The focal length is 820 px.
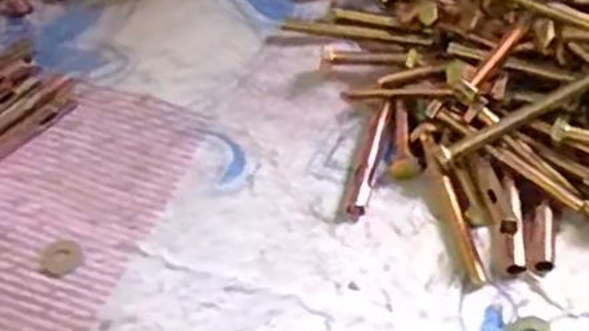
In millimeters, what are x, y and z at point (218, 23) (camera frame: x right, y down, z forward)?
(-52, -98, 575)

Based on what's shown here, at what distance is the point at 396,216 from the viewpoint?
46.8 cm

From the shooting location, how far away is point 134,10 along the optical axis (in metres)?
0.593

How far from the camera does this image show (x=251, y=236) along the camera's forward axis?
0.469 metres

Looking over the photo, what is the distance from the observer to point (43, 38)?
0.579 metres

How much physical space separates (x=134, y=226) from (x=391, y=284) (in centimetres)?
15.3

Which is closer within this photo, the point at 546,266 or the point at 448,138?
the point at 546,266

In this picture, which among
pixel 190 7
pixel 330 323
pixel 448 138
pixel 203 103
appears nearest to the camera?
pixel 330 323

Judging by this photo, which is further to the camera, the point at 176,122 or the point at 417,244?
the point at 176,122

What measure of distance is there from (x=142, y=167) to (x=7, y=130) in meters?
0.087

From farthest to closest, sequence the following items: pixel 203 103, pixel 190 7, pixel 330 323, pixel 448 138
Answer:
pixel 190 7 > pixel 203 103 > pixel 448 138 > pixel 330 323

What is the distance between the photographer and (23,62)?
1.790 feet

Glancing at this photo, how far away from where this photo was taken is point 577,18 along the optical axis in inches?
17.93

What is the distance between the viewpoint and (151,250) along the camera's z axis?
0.466 metres

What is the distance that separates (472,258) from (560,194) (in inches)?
2.46

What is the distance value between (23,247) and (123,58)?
0.154 metres

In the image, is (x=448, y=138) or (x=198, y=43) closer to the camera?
(x=448, y=138)

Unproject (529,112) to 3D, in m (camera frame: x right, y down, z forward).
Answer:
(0.132, -0.030, 0.455)

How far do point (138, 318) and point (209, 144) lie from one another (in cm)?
12.2

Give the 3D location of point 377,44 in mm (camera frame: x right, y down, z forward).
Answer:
(55, -80, 546)

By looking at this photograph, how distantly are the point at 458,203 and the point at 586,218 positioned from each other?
71 mm

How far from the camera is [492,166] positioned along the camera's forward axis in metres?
0.468

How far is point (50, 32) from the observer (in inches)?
23.16
